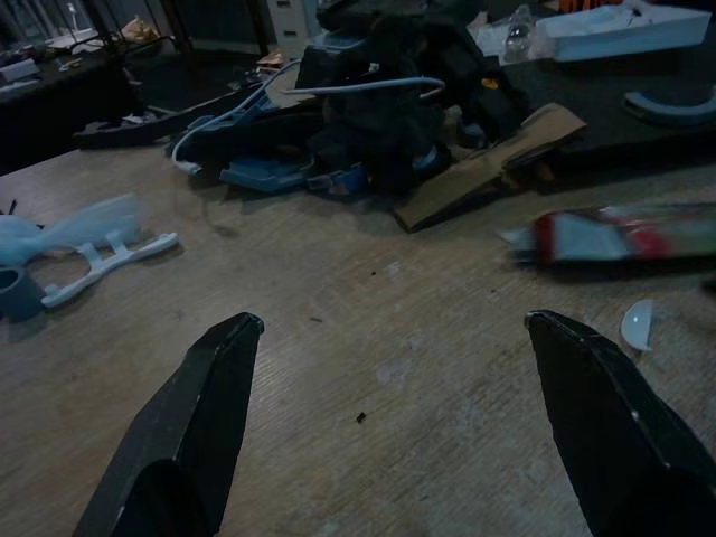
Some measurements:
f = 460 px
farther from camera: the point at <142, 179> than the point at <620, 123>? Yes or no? Yes.
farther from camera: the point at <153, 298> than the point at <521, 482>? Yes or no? Yes.
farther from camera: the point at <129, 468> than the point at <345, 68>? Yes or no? No.
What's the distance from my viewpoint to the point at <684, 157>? 338 mm.
